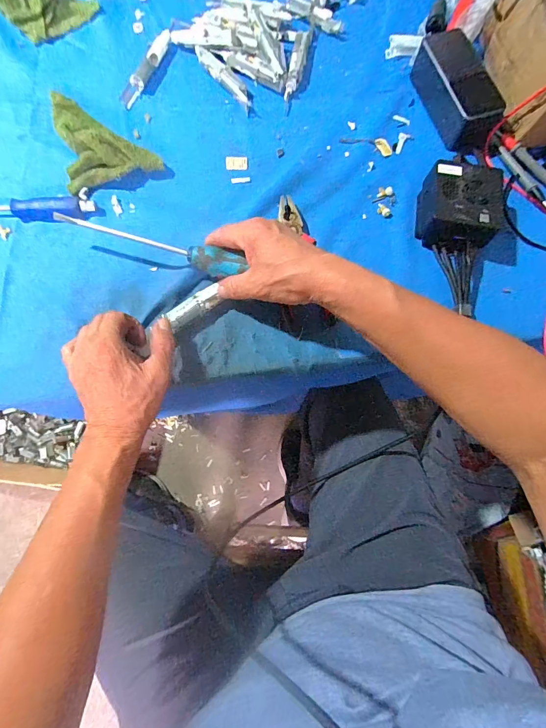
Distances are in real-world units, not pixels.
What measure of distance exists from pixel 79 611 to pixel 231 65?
0.60 m

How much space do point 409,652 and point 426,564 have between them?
113 mm

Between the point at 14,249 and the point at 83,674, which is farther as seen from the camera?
the point at 14,249

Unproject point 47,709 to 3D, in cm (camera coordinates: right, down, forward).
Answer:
(-14.1, 21.6, 22.6)

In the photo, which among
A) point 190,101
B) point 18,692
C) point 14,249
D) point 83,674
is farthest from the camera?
point 190,101

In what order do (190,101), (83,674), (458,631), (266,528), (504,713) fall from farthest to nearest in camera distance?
(266,528), (190,101), (458,631), (83,674), (504,713)

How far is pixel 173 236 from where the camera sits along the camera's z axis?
0.42 m

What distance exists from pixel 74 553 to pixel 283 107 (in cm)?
53.0

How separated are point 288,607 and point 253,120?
1.939 ft

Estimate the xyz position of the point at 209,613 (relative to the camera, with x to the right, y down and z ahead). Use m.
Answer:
(-0.074, 0.288, 0.417)

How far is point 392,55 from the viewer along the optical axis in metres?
0.48

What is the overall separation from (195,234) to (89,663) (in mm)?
403

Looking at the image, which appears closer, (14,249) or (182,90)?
(14,249)

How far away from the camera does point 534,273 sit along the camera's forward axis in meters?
0.41

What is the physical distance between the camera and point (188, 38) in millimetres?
473

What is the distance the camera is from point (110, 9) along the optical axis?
492mm

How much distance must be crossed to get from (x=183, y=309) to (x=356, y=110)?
1.142 feet

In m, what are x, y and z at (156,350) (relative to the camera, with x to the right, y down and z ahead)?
(-0.108, -0.012, 0.335)

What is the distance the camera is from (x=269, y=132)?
1.481 feet

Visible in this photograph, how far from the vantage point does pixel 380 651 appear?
0.33 metres

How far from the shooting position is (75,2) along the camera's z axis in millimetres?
489

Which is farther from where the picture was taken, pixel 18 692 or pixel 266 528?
pixel 266 528

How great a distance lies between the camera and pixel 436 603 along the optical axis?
389mm
